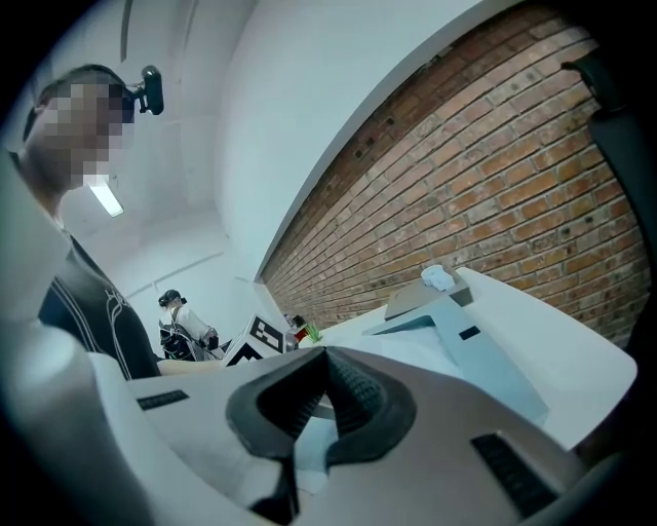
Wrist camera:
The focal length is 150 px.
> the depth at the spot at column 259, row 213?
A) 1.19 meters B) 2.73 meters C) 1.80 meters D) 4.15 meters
A
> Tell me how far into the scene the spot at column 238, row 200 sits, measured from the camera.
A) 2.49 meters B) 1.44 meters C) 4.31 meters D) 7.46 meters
B
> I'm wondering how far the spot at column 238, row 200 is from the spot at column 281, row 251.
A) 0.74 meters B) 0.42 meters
A
